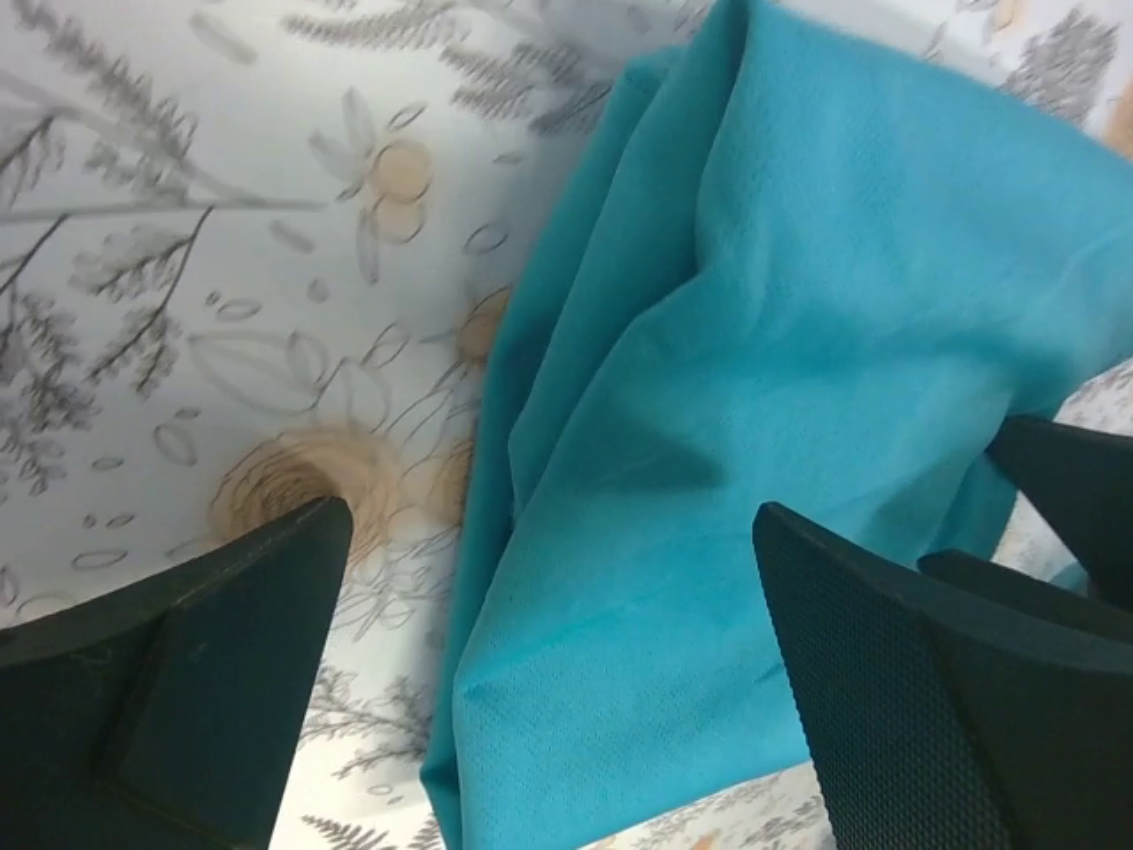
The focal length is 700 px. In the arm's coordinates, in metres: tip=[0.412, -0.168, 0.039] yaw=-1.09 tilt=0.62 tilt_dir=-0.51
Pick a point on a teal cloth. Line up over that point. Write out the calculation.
Teal cloth: at (820, 257)
Where the gripper would land: (546, 515)
Offset right in the image: about 0.052 m
Offset up in the image: about 0.053 m
Image right, in the arm's axes = (cos(yaw), sin(yaw)) = (cos(-1.09), sin(-1.09)) = (0.462, -0.887)
Image up, in the arm's axes = (-sin(yaw), cos(yaw)) = (0.887, 0.462)
Move = offset right * image right + offset up * image up = 0.052 * (0.462, -0.887) + 0.053 * (0.887, 0.462) = (0.071, -0.022) m
New position = tip + move = (0.412, -0.168) + (0.071, -0.022) = (0.483, -0.190) m
Distance to move = sqrt(0.071^2 + (-0.022)^2) = 0.074 m
Lined up already (within 0.02 m)? 0.074 >= 0.02, so no
